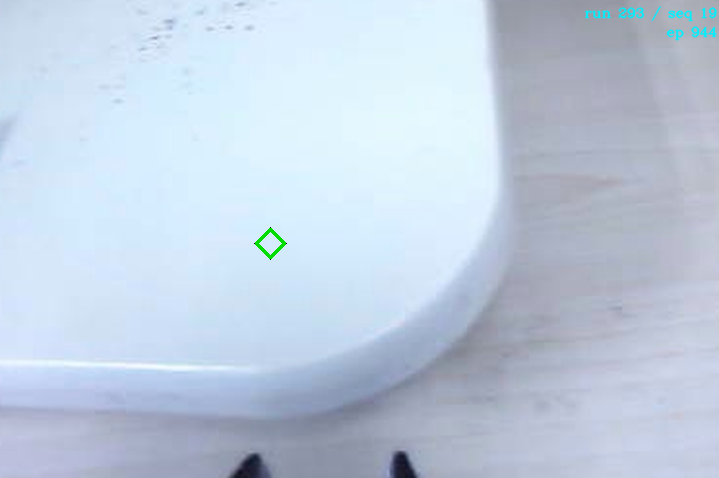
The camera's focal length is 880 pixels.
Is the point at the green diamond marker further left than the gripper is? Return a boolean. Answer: True
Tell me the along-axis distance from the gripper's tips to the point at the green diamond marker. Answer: 0.093 m.
